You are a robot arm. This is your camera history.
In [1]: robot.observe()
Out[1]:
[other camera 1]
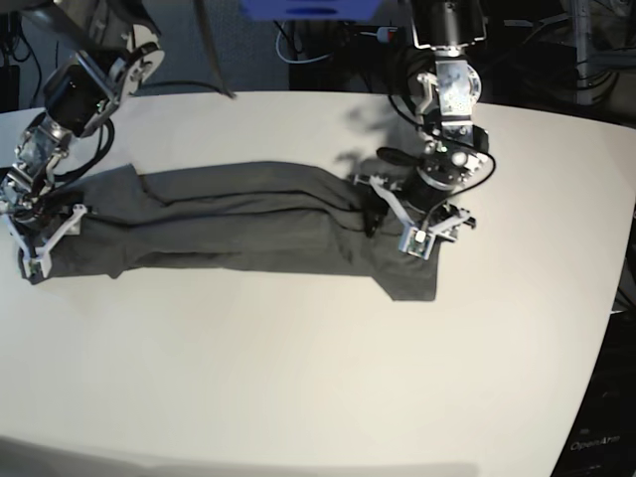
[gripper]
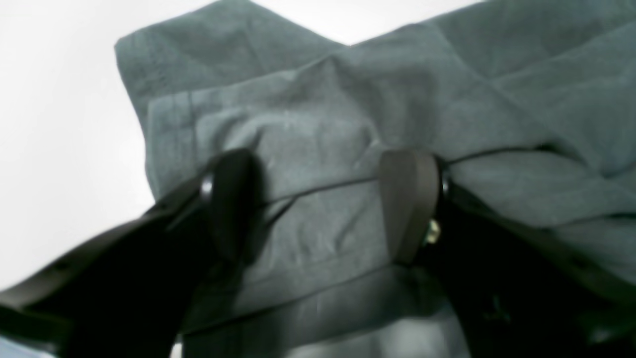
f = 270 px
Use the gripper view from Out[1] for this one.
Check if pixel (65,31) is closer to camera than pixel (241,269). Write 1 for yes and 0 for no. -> 0
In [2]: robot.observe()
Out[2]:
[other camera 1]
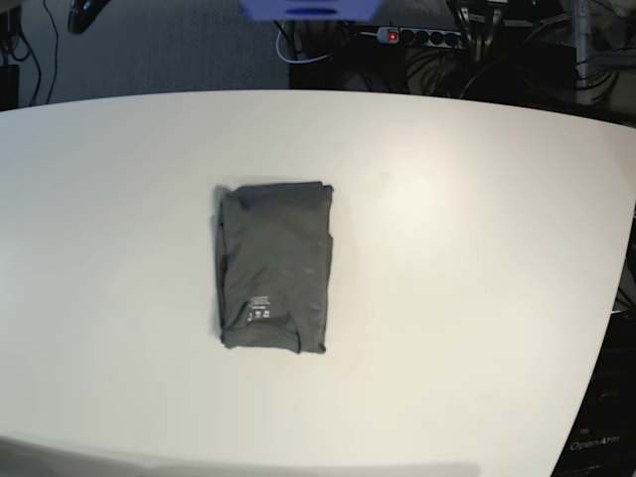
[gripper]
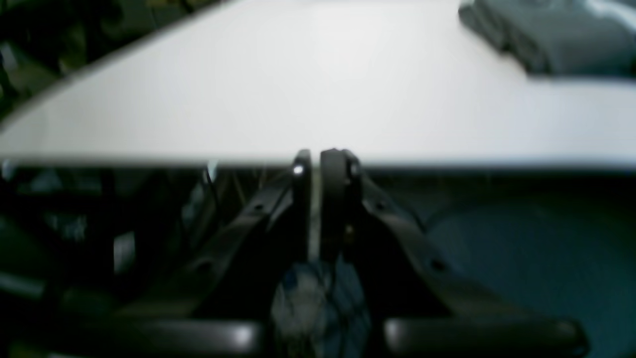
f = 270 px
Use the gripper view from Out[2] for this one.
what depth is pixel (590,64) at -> about 11in
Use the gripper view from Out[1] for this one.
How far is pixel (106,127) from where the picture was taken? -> about 5in
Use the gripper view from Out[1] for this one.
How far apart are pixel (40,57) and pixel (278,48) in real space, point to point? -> about 5in
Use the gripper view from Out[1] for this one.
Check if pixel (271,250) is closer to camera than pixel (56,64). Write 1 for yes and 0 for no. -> 1
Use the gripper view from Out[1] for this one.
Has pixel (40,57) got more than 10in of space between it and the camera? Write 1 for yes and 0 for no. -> 0
